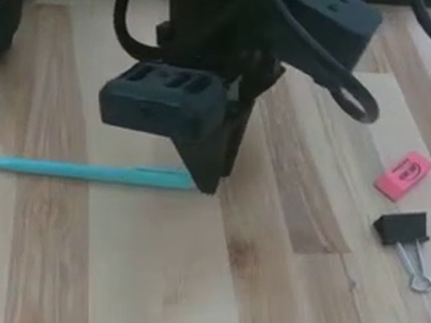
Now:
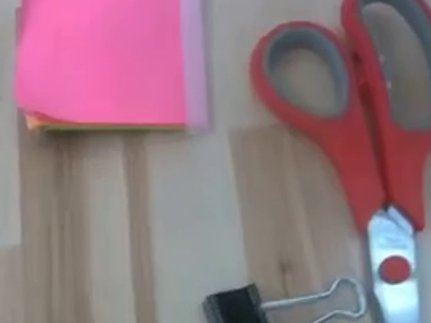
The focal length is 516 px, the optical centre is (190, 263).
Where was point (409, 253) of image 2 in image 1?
out of view
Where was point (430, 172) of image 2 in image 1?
out of view
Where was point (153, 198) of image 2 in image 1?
out of view
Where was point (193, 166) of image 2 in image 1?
out of view
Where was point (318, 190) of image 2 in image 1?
out of view
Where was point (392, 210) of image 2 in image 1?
out of view
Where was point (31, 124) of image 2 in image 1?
out of view
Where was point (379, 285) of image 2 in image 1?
out of view
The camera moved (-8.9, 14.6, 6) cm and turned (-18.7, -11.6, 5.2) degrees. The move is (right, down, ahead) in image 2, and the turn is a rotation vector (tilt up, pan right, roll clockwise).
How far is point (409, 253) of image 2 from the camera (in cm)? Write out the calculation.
Same point in image 1: out of view, so can't triangulate
Depth ~ 18.9 cm
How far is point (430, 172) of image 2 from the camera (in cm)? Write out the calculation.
Same point in image 1: out of view, so can't triangulate
Depth ~ 19.7 cm
